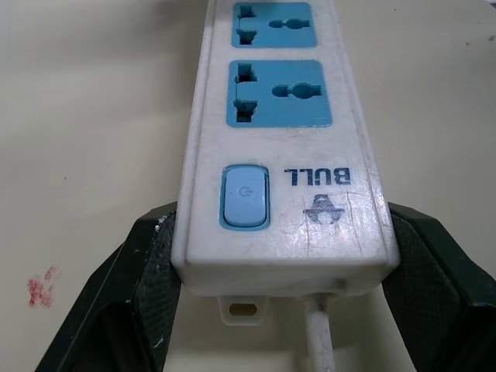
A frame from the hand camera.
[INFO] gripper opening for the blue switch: 1 cm
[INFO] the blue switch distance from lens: 8 cm
